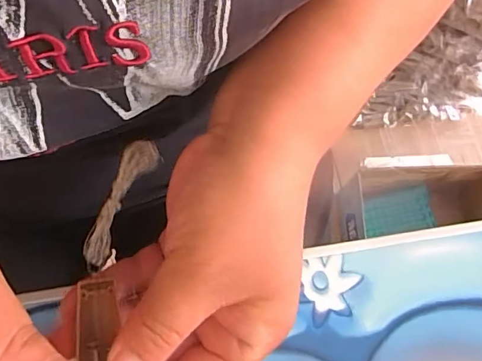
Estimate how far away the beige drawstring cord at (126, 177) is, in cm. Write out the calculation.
Edge pixels: (148, 140), (90, 273)
Physical span ~ 7.5 cm
Apparent span = sqrt((148 - 90)**2 + (273 - 140)**2) = 145 px
Focal length ~ 460 px
Distance from the camera = focal length * physical span / apparent span = 460 * 7.5 / 145 = 23.8 cm
